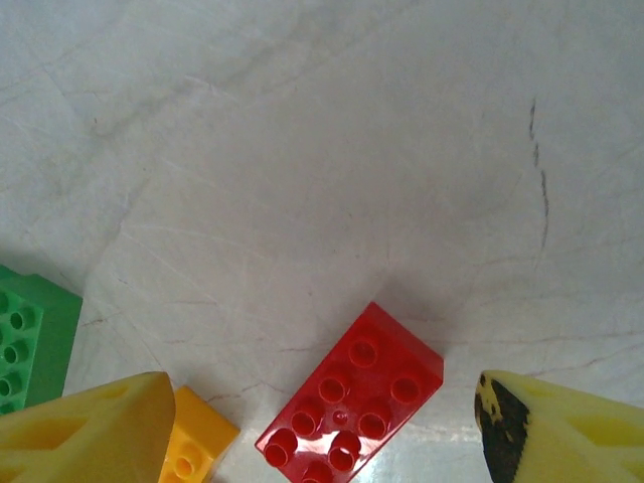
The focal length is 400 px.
In relation to the green lego at x=30, y=337, is the red lego at x=351, y=404 right or left in the image?
right
which way does the green lego at x=30, y=337 need to move to get to the orange lego at x=199, y=443? left or right?
right
If the robot picked up the orange lego at x=199, y=443, which way would it have to carry it in the image to reach the green lego at x=30, y=337, down or up?
up
